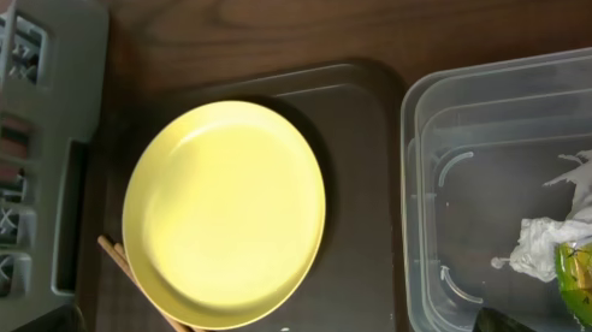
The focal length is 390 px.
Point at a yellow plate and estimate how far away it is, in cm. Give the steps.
Location: (224, 215)
Edges: (223, 101), (223, 327)
Apparent span = 327 - 101 = 226 px
True span ~ 18.6 cm
Depth = focal length * true span / apparent span = 390 * 18.6 / 226 = 32.1 cm
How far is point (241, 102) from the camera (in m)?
0.326
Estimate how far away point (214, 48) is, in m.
0.369
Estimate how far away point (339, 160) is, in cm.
30.4
